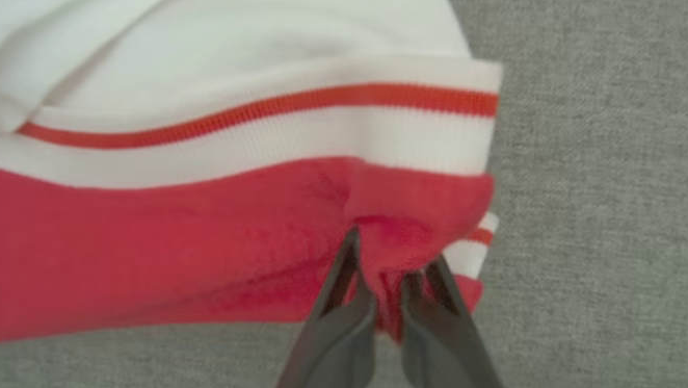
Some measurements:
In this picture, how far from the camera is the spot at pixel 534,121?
4.8 in

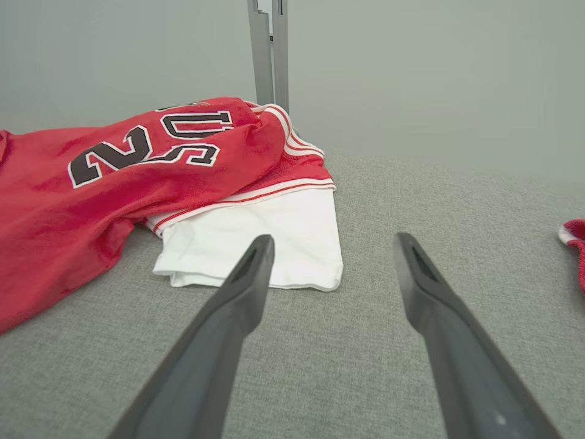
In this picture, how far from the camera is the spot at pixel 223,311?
3.1 in

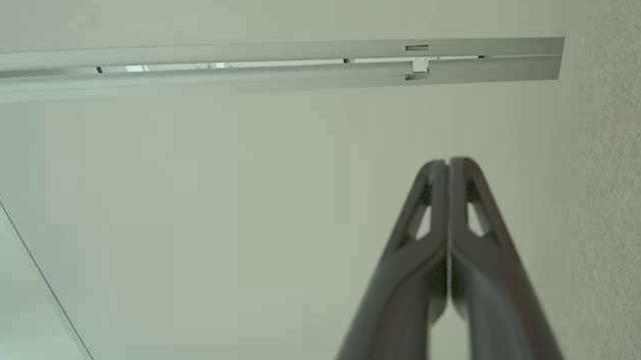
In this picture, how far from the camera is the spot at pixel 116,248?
41.2 in

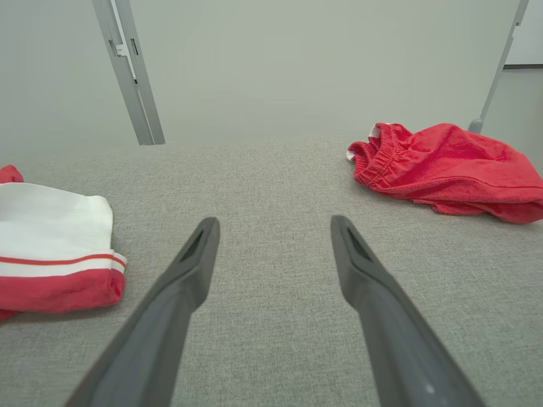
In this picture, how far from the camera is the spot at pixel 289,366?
6.8 in

